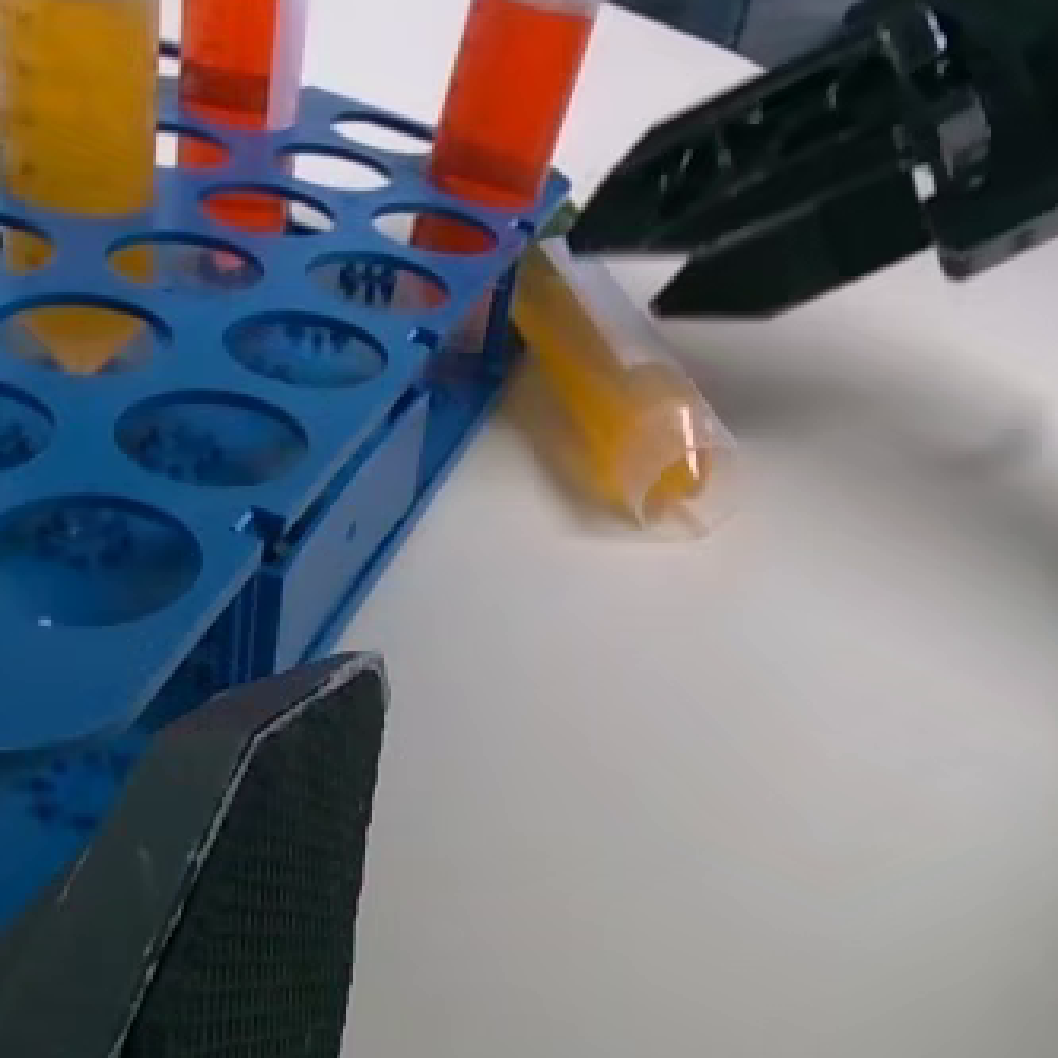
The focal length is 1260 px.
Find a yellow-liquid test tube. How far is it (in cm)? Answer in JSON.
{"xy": [640, 440], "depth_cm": 28.5}
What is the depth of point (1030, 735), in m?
0.267
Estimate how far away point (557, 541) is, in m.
0.277
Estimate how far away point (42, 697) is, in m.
0.107
